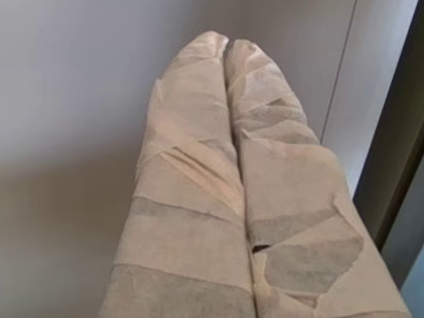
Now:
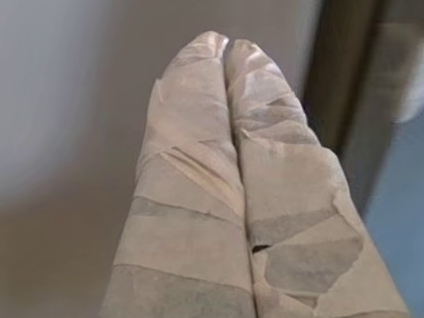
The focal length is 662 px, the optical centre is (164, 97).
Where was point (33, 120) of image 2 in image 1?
[145, 62]
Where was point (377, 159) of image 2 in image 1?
out of view
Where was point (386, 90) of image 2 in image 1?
out of view
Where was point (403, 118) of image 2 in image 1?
out of view
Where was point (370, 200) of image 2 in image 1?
out of view
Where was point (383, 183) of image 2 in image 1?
out of view
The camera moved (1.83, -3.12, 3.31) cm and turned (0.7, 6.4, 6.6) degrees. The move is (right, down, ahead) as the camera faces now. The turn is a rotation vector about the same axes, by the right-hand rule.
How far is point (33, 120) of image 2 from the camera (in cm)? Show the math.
Match in image 1: (145, 62)
Lens distortion: small
Corrected for the turn = (145, 62) rotated by (-0.7, -6.4, -6.6) degrees = (67, 77)
Parallax in y = 77 - 120 = -43 px
Pixels from centre = 77 - 97 = -20 px
Depth = (focal length * move down - pixels from centre * move ahead) / parallax = (662 * (-3.12) - (-20) * 3.31) / (-43) = (-2065.44 - (-66.2)) / (-43) = -1999.24 / (-43) = 46.5 cm
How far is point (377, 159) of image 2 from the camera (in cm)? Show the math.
Match in image 1: out of view, so can't triangulate
Depth ~ 60.9 cm
